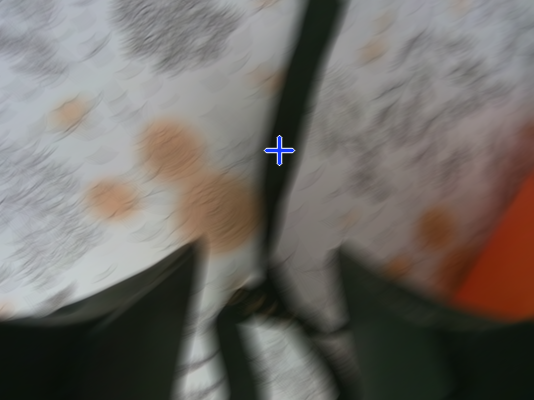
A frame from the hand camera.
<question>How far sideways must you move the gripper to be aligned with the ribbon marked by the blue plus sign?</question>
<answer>right by 0.3 inches</answer>
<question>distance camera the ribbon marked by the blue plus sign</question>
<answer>7.3 inches</answer>
